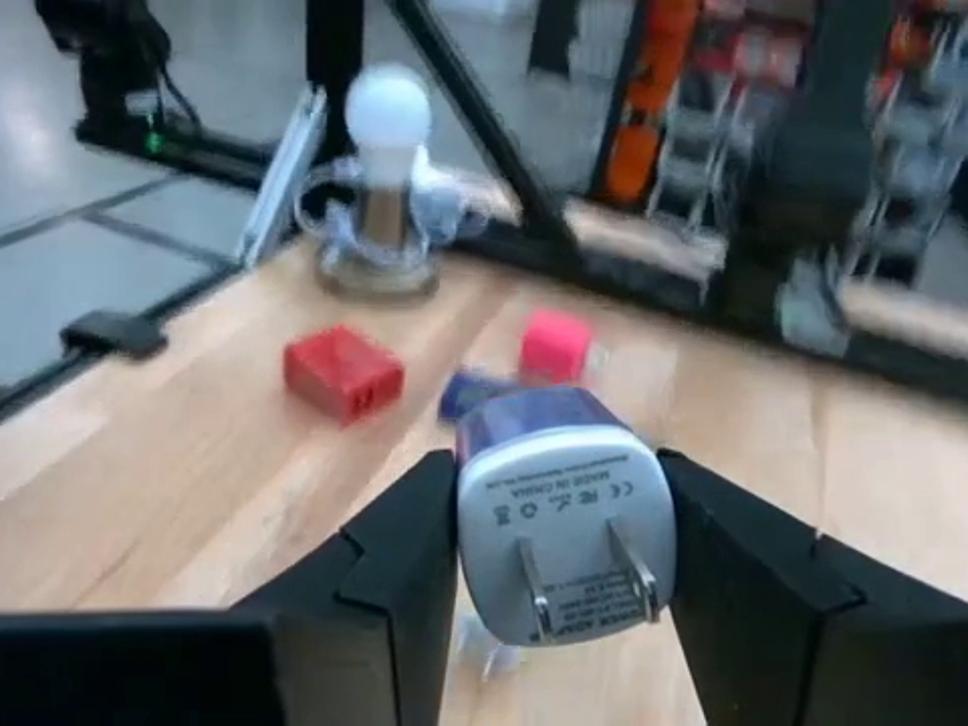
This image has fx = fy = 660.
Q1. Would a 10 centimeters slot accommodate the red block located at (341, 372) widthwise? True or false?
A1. true

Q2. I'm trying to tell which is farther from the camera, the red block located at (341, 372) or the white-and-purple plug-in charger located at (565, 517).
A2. the red block

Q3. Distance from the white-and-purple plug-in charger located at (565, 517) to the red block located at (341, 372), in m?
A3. roughly 0.294 meters

